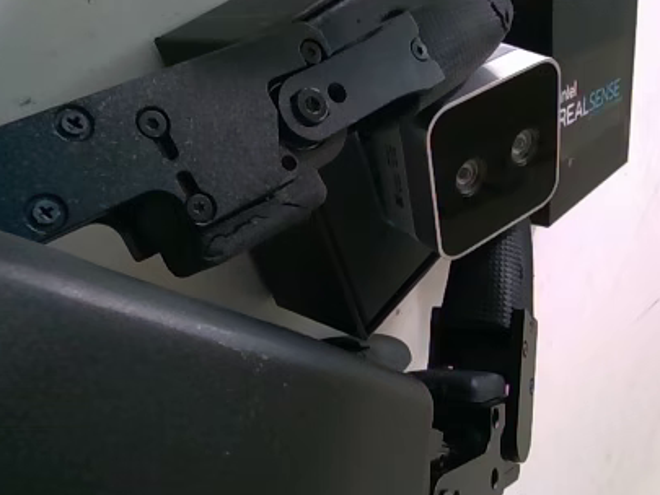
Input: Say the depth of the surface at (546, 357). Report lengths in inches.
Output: 15.7
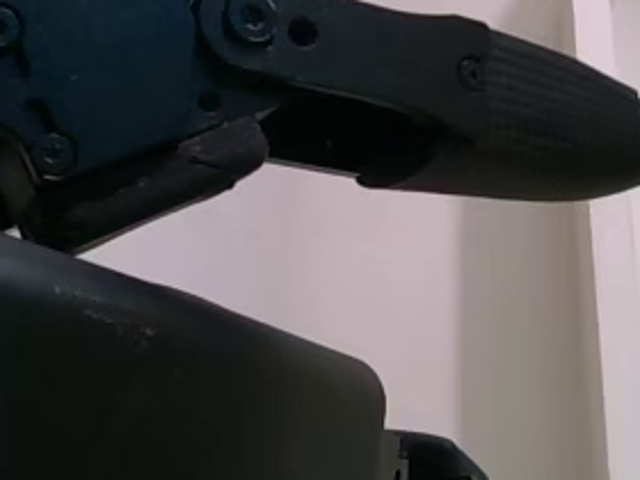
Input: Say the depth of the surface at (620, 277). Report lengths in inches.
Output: 27.1
